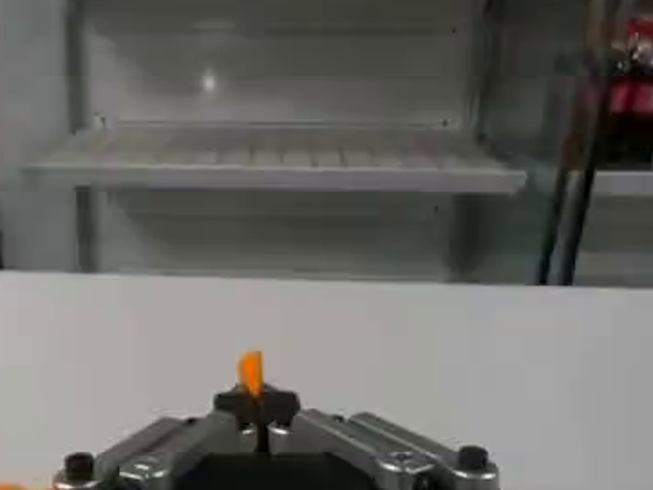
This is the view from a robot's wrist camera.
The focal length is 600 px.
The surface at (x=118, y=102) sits 5 feet from the camera.
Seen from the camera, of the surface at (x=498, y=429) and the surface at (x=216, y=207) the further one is the surface at (x=216, y=207).
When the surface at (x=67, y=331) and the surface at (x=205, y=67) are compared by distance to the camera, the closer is the surface at (x=67, y=331).
